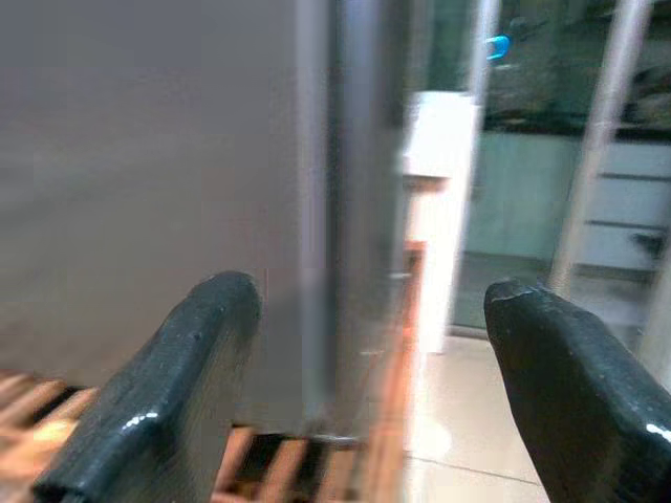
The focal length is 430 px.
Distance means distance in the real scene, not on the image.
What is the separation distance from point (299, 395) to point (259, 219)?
15.0 cm

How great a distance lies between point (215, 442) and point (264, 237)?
238mm

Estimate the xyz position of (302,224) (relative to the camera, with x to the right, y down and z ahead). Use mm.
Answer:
(-26, -18, 296)

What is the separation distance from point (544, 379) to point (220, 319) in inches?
2.28

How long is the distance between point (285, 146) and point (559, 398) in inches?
9.40

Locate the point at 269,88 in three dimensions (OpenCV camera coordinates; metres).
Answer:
(-0.043, -0.101, 0.265)

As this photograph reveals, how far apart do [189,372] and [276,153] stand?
23.3 cm

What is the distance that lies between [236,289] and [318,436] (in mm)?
322

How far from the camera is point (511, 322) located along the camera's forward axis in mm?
89

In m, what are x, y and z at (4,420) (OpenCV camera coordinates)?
(-0.293, 0.150, 0.369)

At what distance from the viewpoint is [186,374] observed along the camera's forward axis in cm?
6.2

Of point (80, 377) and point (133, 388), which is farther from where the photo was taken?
point (80, 377)

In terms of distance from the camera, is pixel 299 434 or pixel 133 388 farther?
pixel 299 434

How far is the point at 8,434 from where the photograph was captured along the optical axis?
1.167 ft

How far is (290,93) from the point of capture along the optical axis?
26.5 cm

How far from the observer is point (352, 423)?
1.200 feet

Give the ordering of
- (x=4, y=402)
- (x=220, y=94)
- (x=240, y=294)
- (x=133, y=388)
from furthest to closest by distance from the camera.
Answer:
1. (x=4, y=402)
2. (x=220, y=94)
3. (x=240, y=294)
4. (x=133, y=388)

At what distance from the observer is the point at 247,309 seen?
9.3cm

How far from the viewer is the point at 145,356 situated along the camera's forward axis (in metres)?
0.066

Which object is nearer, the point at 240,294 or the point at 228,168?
the point at 240,294

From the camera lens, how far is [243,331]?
3.53 inches

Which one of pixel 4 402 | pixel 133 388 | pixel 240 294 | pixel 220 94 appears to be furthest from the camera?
pixel 4 402

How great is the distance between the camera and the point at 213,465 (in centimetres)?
7.3
